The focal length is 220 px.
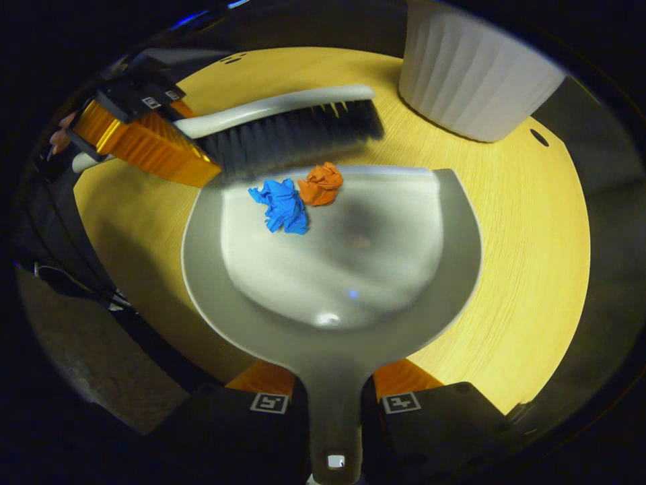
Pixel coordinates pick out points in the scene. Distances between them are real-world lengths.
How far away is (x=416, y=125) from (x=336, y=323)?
27.1 centimetres

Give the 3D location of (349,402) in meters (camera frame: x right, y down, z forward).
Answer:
(0.011, 0.084, 0.073)

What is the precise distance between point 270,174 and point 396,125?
171 millimetres

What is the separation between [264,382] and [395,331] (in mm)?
87

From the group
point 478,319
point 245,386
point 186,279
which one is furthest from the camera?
point 478,319

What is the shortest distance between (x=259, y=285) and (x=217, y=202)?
0.301 feet

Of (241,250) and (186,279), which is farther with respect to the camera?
(241,250)

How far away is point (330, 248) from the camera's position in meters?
0.167

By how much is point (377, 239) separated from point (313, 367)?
11.3cm

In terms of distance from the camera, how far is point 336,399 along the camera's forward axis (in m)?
0.076

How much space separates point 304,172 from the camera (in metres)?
0.173

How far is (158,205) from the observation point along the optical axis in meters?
0.216

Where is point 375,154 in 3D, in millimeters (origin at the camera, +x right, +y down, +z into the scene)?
(55, -107, 207)

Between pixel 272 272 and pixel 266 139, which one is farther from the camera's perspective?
pixel 272 272

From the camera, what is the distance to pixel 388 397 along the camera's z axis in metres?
0.063

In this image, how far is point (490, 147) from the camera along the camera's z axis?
20.2 cm

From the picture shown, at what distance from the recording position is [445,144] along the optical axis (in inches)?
8.17

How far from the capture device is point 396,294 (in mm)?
148

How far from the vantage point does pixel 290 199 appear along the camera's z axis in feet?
0.549

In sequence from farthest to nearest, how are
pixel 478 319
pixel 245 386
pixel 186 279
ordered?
pixel 478 319 → pixel 186 279 → pixel 245 386

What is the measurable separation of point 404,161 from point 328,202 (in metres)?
0.107

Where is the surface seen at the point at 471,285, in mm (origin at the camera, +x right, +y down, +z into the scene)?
(91, 29, 107)

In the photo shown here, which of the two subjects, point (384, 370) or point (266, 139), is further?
point (266, 139)
